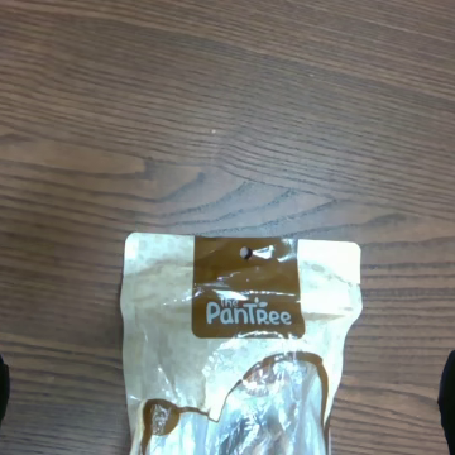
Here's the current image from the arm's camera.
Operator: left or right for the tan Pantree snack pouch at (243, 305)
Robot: Right.
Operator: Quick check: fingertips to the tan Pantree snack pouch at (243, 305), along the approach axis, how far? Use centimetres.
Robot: ~13.5 centimetres.
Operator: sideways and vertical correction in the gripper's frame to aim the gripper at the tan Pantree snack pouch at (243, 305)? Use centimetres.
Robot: Right 1.6 centimetres, down 8.1 centimetres.
